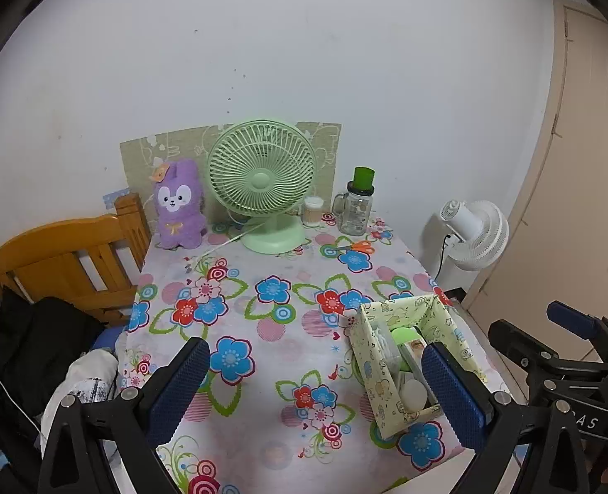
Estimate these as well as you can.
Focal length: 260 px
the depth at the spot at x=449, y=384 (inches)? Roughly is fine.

Approximately 3 in.

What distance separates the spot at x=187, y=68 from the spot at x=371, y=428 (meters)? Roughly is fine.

Roughly 0.81 m in a straight line.

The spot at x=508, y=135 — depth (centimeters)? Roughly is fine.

I'd estimate 78 cm.

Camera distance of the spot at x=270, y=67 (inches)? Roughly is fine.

Depth: 20 in.

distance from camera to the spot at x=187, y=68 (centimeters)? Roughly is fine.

45 cm from the camera.

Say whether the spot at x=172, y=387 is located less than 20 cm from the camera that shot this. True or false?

True.

